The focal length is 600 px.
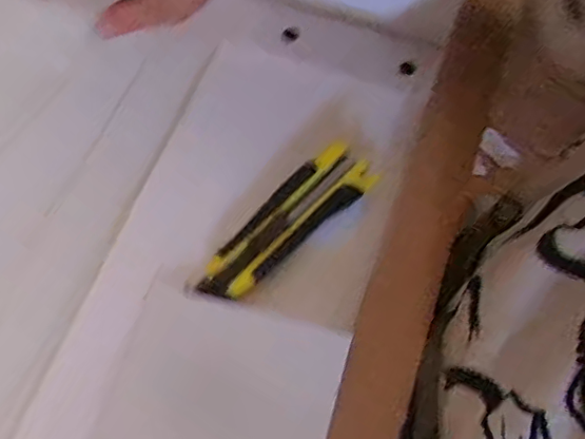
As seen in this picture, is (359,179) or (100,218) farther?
(100,218)

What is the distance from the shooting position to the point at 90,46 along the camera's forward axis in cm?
44.1

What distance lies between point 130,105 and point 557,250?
32.9 centimetres

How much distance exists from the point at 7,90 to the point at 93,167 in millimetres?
85

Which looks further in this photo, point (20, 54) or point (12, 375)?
point (12, 375)

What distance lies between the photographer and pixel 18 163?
0.484 meters

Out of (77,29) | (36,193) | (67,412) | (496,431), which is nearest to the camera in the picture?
(496,431)

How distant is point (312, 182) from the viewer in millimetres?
380

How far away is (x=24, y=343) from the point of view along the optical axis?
503 mm

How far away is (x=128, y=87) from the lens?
1.493ft

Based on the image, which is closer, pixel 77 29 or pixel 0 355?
pixel 77 29

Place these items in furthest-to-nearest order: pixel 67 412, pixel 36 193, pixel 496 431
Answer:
pixel 36 193, pixel 67 412, pixel 496 431

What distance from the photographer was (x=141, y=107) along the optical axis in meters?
0.462

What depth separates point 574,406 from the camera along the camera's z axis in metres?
0.245

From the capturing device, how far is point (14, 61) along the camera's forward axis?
0.450m

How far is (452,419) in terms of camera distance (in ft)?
0.940

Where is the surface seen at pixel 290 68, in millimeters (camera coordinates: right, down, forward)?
(-1, -103, 409)

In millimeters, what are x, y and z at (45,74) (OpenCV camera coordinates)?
(-188, -110, 455)

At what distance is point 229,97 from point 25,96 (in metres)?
0.165

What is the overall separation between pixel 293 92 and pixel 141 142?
138 millimetres

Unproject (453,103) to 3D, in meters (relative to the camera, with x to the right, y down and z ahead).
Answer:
(0.103, -0.074, 0.383)

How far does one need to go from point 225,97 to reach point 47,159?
0.165 metres

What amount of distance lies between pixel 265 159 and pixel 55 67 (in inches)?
6.82
